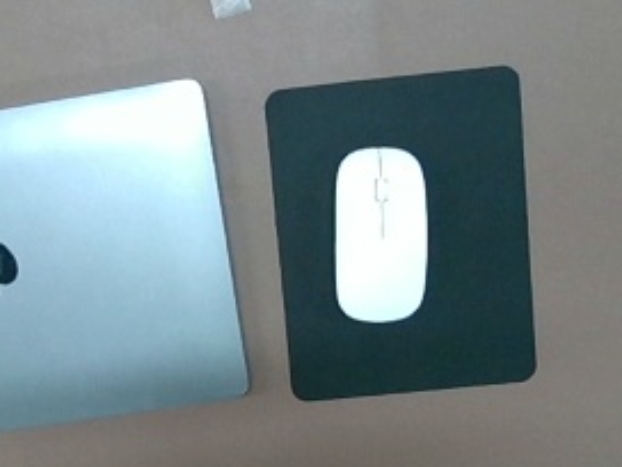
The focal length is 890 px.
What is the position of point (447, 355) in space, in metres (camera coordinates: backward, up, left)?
(-0.601, -0.082, -0.089)

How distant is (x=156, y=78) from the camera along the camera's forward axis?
0.572m

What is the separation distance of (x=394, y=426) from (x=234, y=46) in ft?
0.895

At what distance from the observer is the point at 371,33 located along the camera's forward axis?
58.0 cm

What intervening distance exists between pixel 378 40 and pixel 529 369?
23.8 centimetres

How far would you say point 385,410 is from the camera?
23.69 inches

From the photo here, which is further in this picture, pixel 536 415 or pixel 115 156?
pixel 536 415

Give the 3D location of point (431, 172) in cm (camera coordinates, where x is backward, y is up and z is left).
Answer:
(-58.9, 3.9, -7.6)

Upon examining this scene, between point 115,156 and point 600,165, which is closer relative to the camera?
point 115,156

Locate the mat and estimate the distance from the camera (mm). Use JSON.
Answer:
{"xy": [483, 330], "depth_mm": 601}

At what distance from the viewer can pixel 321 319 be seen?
59.2cm

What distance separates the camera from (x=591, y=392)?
611 mm

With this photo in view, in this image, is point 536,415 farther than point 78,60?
Yes

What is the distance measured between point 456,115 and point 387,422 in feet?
0.680

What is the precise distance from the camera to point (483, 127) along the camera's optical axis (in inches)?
23.22

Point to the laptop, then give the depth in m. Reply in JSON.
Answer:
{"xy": [1, 266], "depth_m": 0.562}

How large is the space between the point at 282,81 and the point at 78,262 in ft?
0.578

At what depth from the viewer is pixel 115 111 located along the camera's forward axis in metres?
0.560

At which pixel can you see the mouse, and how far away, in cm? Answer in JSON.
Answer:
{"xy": [383, 234], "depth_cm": 59.0}

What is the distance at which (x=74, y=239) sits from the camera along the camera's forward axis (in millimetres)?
564
